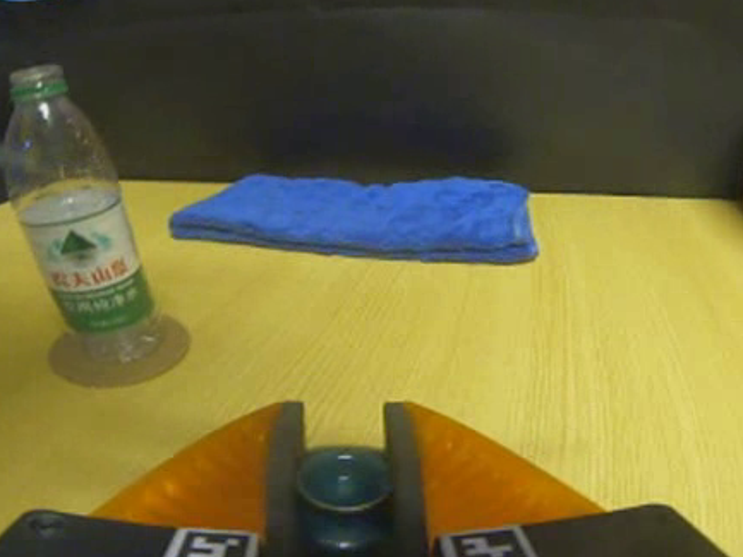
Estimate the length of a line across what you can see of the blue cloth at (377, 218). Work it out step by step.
Actual size: about 36.1 cm
Endpoints: (176, 213), (529, 222)
Size in pixels = sqrt((529 - 176)^2 + (222 - 213)^2) = 353 px
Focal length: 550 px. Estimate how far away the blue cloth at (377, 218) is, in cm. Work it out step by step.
Distance = focal length * actual size / size in pixels = 550 * 36.1 / 353 = 56.2 cm
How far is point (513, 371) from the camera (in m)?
0.326
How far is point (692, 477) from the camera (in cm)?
20.8
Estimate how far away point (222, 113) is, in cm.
65.4
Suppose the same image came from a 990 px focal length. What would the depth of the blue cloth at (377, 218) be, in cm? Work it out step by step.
Distance = focal length * actual size / size in pixels = 990 * 36.1 / 353 = 101.2 cm
